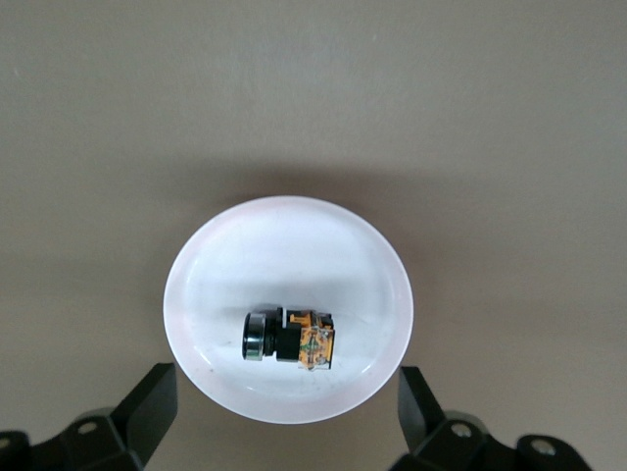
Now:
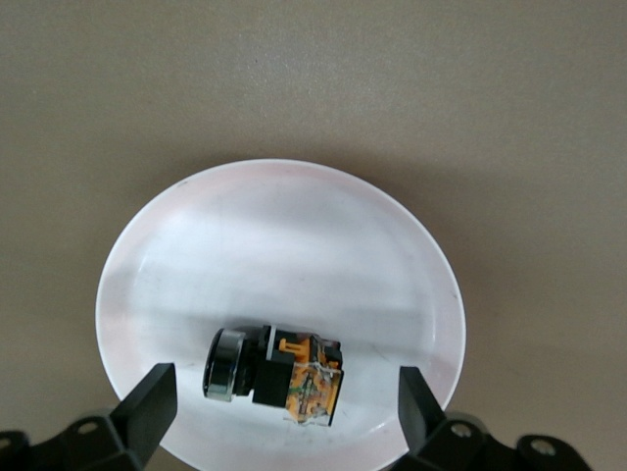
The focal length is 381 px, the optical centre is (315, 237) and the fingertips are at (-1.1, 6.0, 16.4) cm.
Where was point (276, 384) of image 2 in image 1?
[291, 344]
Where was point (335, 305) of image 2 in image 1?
[325, 289]
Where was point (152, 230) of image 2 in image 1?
[195, 251]
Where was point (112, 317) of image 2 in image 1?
[173, 314]
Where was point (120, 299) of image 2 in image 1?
[177, 301]
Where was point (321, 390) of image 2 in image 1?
[321, 344]
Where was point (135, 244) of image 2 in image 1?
[186, 262]
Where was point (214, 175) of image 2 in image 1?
[234, 211]
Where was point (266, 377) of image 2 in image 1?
[284, 340]
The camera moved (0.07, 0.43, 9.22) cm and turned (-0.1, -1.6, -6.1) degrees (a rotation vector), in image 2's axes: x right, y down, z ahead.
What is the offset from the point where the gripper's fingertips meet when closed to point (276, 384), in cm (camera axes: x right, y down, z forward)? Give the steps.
Match in image 1: (291, 344)
Lens distortion: small
Without the rotation = (291, 344) rotated by (0.1, 1.6, 6.1) degrees = (290, 341)
Shift in y = 341 − 384 = -43 px
Pixels from centre = 341 − 237 = 104 px
Depth = (focal length × move down − pixels from centre × move ahead) / shift = (381 × 0.43 − 104 × 9.22) / (-43) = (163.83 − 958.88) / (-43) = -795.05 / (-43) = 18.5 cm
Right of the camera = (x − centre x) × depth / focal length = (276 − 315) × 18.5 / 381 = -1.9 cm
Down from the camera = (y − centre y) × depth / focal length = (384 − 237) × 18.5 / 381 = 7.1 cm
Offset = (right, down, depth) − fingertips = (-1.9, 7.1, 18.5) − (-1.1, 6.0, 16.4) = (-0.8, 1.1, 2.1) cm
Between the fingers? no
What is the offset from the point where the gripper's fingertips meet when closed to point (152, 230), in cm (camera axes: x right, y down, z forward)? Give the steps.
Match in image 1: (195, 251)
Lens distortion: small
Without the rotation = (195, 251) rotated by (0.1, 1.6, 6.1) degrees = (206, 238)
Shift in x = 206 − 152 = 54 px
Pixels from centre = 206 − 315 = -109 px
Depth = (focal length × move right − pixels from centre × move ahead) / shift = (381 × 0.07 − (-109) × 9.22) / 54 = (26.67 − (-1004.98)) / 54 = 1031.65 / 54 = 19.1 cm
Right of the camera = (x − centre x) × depth / focal length = (152 − 315) × 19.1 / 381 = -8.2 cm
Down from the camera = (y − centre y) × depth / focal length = (230 − 237) × 19.1 / 381 = -0.4 cm
Offset = (right, down, depth) − fingertips = (-8.2, -0.4, 19.1) − (-1.1, 6.0, 16.4) = (-7.1, -6.4, 2.7) cm
Between the fingers? no
